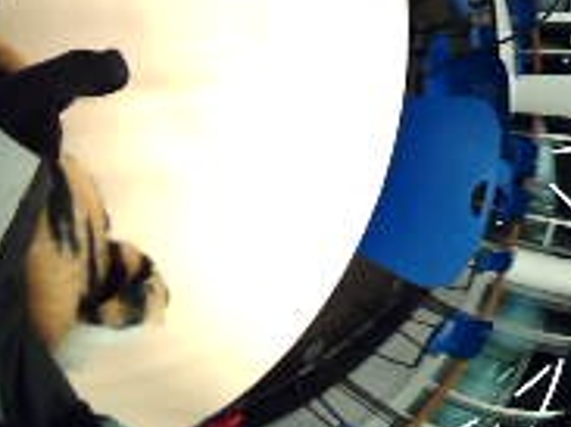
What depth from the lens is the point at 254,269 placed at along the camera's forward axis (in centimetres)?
18.4

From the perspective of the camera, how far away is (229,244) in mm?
162

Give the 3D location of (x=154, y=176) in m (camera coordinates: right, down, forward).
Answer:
(-0.072, -0.017, 0.118)

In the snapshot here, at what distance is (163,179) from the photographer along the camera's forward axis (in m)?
0.122

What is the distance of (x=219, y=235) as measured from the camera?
0.509 feet

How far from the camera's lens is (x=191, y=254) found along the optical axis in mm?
149

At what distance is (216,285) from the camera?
16.9cm

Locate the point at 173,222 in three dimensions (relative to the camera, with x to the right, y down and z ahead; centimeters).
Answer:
(-6.6, 0.8, 13.5)

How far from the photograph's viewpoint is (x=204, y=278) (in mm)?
162

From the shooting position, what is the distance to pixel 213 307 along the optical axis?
0.577 feet

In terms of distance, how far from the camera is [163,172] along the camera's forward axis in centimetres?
12.0
